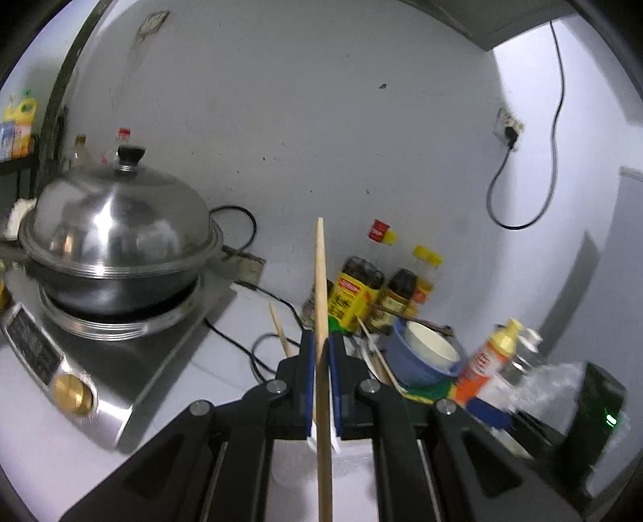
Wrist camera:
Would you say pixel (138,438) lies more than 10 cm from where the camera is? yes
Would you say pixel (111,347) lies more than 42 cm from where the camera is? no
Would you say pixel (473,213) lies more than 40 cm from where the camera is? yes
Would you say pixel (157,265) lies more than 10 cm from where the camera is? yes
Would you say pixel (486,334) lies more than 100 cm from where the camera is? no
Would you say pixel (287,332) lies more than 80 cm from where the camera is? no
